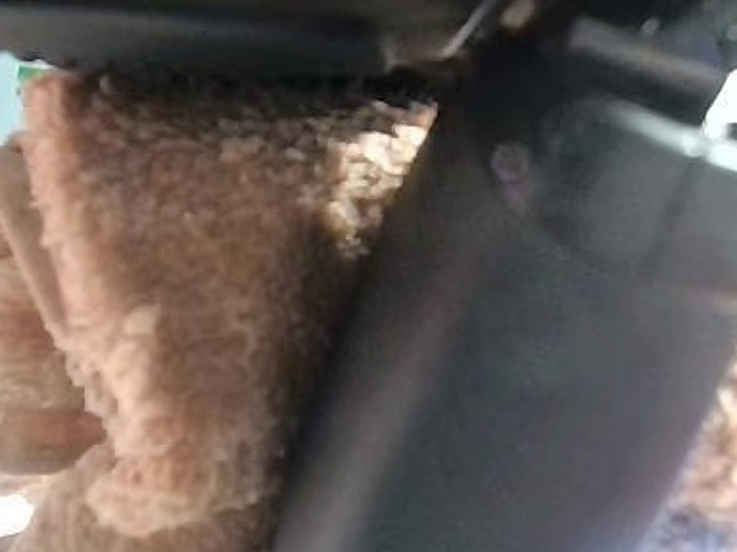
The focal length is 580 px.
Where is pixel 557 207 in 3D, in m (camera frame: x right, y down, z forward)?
(0.020, -0.007, 0.065)

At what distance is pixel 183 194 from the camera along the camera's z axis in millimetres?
73

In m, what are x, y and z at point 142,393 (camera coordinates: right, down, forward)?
(-0.028, 0.015, 0.071)

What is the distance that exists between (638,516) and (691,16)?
5.6cm

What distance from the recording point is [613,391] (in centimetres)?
7.0

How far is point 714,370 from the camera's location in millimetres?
70

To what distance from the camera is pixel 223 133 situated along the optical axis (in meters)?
0.075

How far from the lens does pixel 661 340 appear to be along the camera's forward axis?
0.223 ft

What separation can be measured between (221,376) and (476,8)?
0.053 meters

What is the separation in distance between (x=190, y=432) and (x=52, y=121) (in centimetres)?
4.4

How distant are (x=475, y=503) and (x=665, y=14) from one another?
0.059 metres

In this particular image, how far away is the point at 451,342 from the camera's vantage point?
71mm

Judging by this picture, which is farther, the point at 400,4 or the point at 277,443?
the point at 277,443

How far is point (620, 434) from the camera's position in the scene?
0.232ft

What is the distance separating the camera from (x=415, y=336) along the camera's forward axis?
2.86 inches

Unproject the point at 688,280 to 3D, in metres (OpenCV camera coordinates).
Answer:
(0.034, 0.000, 0.065)

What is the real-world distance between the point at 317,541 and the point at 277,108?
0.059 metres

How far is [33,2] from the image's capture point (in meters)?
0.058

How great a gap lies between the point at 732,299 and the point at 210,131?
0.064 meters
